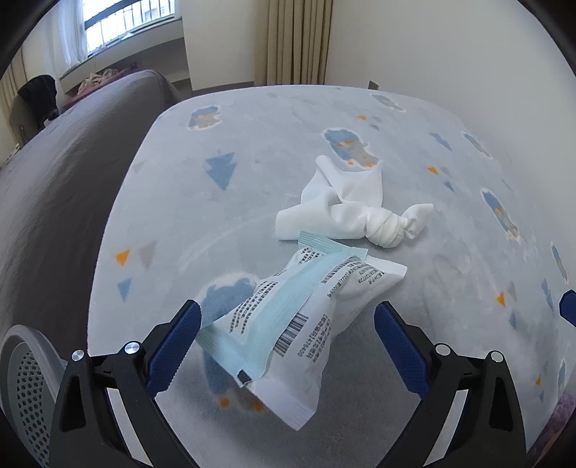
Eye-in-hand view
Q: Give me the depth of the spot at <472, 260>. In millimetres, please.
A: about 155 mm
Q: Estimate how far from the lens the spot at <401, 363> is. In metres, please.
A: about 0.075 m
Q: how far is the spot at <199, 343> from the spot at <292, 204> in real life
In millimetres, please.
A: about 125 mm
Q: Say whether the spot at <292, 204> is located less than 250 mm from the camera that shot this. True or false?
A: true
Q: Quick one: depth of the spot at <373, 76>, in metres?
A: about 0.852 m
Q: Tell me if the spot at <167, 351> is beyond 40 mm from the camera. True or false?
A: true
